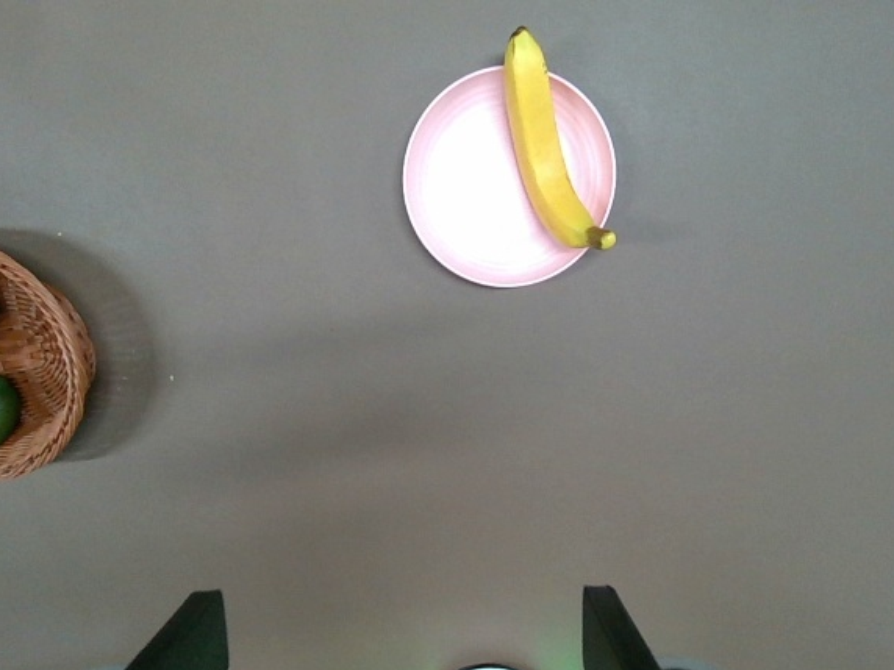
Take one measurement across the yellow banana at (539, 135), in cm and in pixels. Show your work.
Physical size ~ 17.1 cm
Endpoints: (506, 51), (583, 246)
Apparent size = sqrt((583 - 506)**2 + (246 - 51)**2) = 210 px
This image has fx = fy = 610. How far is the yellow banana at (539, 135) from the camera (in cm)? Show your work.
Depth = focal length * physical size / apparent size = 610 * 17.1 / 210 = 49.7 cm
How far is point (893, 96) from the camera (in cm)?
54.3
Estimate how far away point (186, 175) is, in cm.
58.4
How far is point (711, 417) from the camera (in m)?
0.628
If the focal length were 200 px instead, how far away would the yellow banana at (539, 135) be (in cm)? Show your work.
Depth = focal length * physical size / apparent size = 200 * 17.1 / 210 = 16.3 cm
